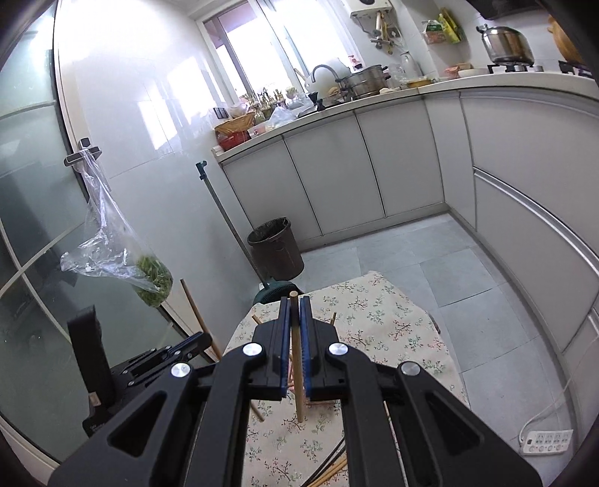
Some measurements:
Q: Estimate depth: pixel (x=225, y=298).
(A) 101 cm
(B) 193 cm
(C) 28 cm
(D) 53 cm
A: (A) 101 cm
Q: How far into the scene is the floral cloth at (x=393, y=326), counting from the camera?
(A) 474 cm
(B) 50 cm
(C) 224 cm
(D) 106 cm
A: (B) 50 cm
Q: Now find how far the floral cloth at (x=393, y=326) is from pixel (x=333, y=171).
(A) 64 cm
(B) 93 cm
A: (B) 93 cm
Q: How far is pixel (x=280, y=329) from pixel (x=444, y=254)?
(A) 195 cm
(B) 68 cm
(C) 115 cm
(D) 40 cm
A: (C) 115 cm
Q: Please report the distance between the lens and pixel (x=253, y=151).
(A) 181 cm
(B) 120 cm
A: (B) 120 cm
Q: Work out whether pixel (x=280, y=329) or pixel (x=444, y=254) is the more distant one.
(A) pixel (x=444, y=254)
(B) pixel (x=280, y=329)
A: (A) pixel (x=444, y=254)
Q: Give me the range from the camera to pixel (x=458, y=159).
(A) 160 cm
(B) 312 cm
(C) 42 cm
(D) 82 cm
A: (D) 82 cm
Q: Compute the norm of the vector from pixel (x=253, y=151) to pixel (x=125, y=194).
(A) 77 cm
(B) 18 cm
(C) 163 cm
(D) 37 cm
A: (A) 77 cm
